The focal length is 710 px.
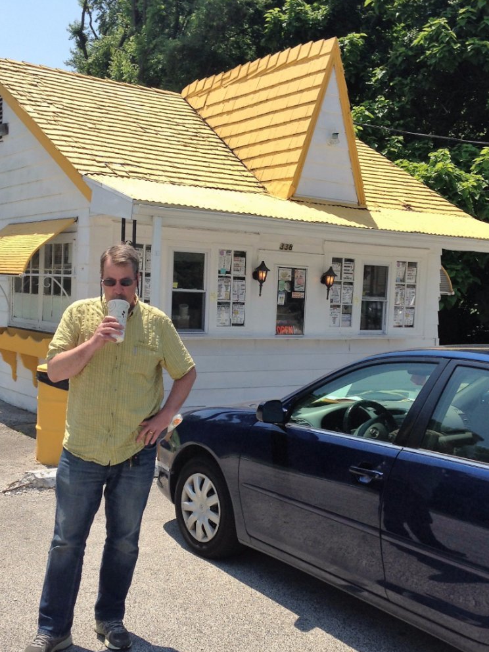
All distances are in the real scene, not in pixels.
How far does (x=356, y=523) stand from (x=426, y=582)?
45 centimetres

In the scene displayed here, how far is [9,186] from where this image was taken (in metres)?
10.2

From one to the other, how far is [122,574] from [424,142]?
15.7 metres

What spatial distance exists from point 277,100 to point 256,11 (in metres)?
13.1

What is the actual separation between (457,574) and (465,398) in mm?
783

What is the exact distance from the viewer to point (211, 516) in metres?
4.50

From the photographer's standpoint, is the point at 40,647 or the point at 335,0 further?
the point at 335,0

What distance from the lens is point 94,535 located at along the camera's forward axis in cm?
508

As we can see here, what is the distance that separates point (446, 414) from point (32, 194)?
763cm

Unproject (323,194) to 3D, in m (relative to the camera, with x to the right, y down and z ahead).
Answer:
(1.08, -1.82, 9.93)

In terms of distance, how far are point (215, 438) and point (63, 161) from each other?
4843mm

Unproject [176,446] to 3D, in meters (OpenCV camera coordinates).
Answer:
(-0.46, 0.82, 4.82)

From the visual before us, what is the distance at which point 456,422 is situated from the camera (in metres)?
3.28

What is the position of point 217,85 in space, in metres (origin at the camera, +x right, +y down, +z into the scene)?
(-0.48, -4.18, 12.46)

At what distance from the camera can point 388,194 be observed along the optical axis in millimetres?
11775

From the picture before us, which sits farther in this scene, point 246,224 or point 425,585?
point 246,224

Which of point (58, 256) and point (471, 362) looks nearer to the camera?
point (471, 362)

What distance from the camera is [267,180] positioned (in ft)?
33.0

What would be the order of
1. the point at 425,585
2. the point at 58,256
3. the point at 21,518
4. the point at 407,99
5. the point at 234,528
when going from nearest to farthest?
the point at 425,585, the point at 234,528, the point at 21,518, the point at 58,256, the point at 407,99

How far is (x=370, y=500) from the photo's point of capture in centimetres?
342

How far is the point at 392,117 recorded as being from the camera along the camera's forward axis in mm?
18233

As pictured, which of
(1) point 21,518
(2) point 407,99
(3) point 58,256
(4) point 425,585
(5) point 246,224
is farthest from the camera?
(2) point 407,99

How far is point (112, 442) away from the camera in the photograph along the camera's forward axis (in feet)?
10.5
